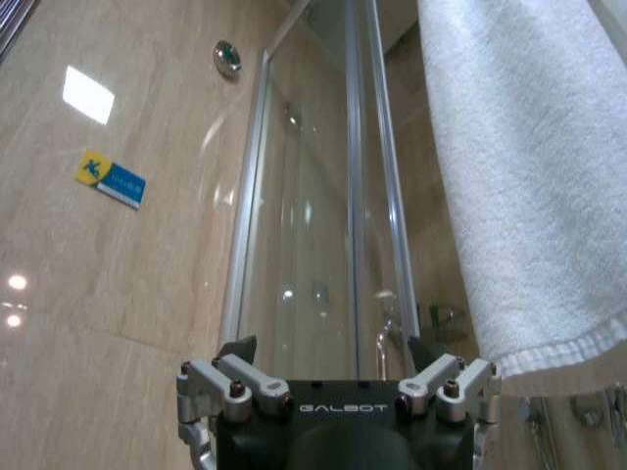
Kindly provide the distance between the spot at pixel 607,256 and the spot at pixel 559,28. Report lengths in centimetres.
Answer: 20.4 cm.
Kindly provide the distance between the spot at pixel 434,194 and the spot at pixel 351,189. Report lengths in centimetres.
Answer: 96.8 cm.
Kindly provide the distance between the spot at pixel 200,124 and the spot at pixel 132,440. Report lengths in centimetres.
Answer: 57.9 cm.
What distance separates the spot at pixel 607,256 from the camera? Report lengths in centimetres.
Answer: 26.4 cm.
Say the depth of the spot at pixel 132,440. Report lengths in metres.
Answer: 0.562 m.
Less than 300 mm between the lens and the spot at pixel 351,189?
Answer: No.
